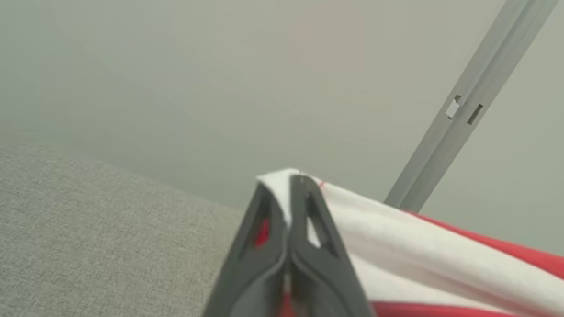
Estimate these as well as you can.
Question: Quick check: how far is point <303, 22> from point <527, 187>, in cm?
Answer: Approximately 45.2 centimetres.

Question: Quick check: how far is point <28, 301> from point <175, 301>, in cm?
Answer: Approximately 7.6 centimetres.

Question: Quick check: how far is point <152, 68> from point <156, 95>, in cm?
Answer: Approximately 3.8 centimetres.

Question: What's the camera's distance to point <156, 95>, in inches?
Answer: Around 24.6 inches.

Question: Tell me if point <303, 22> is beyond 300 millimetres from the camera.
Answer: Yep.

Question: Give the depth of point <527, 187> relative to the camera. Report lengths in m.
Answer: I'd estimate 0.726 metres.

